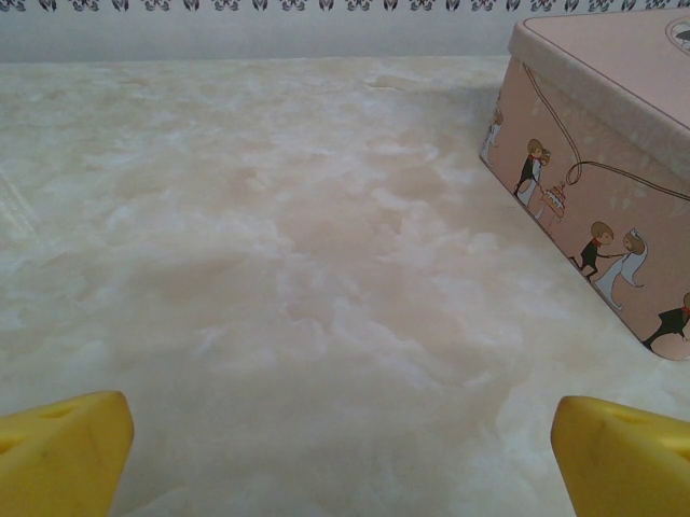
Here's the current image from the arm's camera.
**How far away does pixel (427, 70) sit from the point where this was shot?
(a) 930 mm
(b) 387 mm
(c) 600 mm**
b

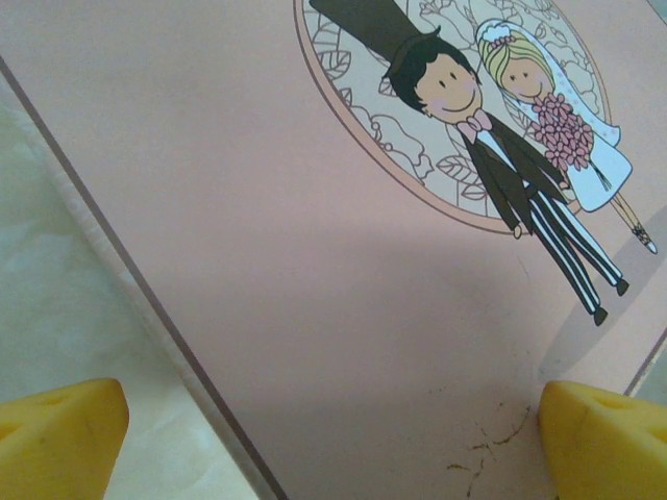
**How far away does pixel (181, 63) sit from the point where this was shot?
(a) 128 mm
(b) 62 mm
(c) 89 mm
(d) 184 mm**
c

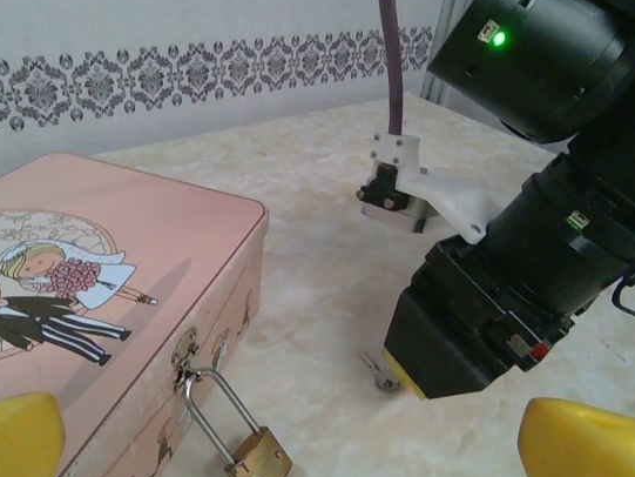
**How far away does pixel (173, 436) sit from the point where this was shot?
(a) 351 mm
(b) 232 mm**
b

